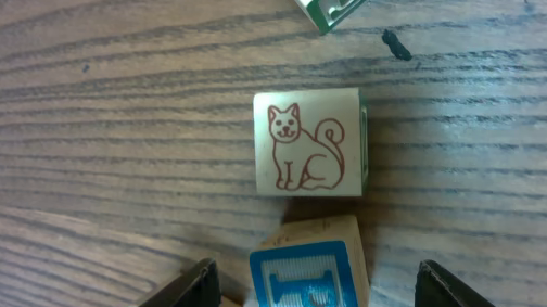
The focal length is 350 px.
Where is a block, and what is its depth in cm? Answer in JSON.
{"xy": [310, 123], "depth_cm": 9.8}
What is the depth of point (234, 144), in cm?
13.7
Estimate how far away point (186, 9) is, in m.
0.138
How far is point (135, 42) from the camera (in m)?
0.143
